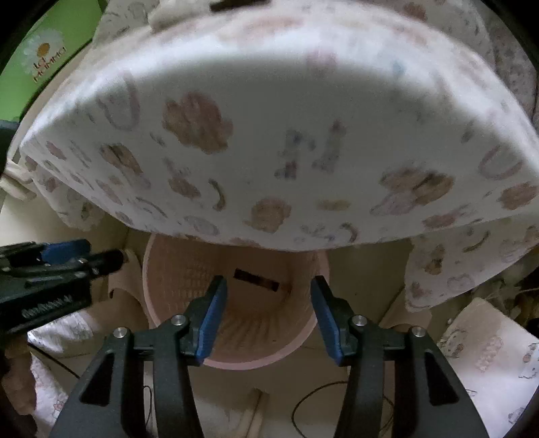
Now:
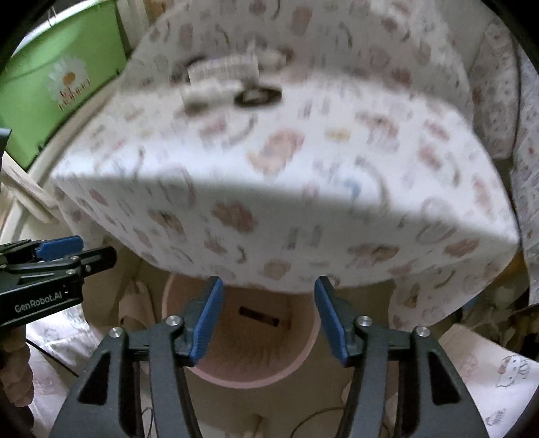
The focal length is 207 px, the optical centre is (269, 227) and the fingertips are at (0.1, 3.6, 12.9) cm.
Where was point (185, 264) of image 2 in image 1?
[160, 221]
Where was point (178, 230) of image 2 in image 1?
[133, 168]
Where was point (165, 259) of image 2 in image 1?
[138, 217]
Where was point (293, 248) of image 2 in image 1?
[292, 176]
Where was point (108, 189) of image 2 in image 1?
[58, 135]
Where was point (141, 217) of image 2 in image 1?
[97, 162]
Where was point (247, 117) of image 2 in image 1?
[223, 16]
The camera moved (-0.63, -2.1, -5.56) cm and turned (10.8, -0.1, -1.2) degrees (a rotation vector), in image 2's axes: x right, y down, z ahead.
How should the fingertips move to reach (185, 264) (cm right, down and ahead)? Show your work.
Same point in image 1: (160, 221)
Lens distortion: too large to triangulate
Depth ≈ 24.8 cm
Right of the camera ≈ -10.8 cm
Down from the camera ≈ 4.9 cm
From the fingertips = (right, down, depth) - fingertips = (-10.8, 4.9, 24.8) - (0.1, 3.6, 12.9) = (-10.9, 1.3, 11.9) cm
Between the fingers? no
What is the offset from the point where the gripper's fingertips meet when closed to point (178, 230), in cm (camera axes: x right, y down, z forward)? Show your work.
Same point in image 1: (133, 168)
Lens distortion: too large to triangulate
Depth ≈ 17.3 cm
Right of the camera ≈ -8.2 cm
Down from the camera ≈ 0.3 cm
From the fingertips = (right, down, depth) - fingertips = (-8.2, 0.3, 17.3) - (0.1, 3.6, 12.9) = (-8.3, -3.3, 4.4) cm
Between the fingers? no
